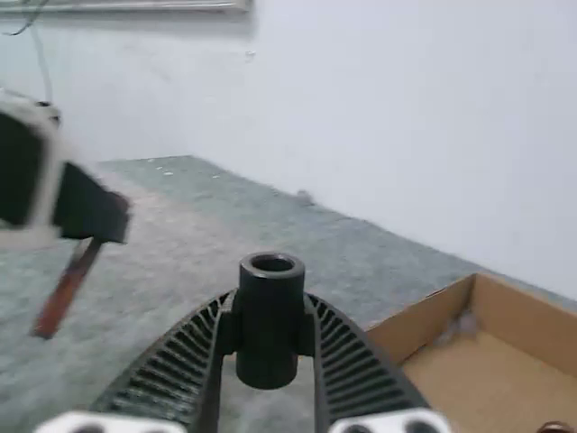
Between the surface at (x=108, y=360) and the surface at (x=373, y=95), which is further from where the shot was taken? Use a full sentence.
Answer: In terms of distance to the camera, between the surface at (x=373, y=95) and the surface at (x=108, y=360) the larger belongs to the surface at (x=373, y=95).
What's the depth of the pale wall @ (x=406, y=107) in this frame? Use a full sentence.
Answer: Measured from the camera, the pale wall @ (x=406, y=107) is 44.8 centimeters away.
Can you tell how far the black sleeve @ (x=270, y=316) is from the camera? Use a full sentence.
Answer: The black sleeve @ (x=270, y=316) sits 11.1 centimeters from the camera.
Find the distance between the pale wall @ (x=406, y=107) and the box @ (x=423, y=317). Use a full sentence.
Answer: The straight-line distance between the pale wall @ (x=406, y=107) and the box @ (x=423, y=317) is 26.5 centimeters.
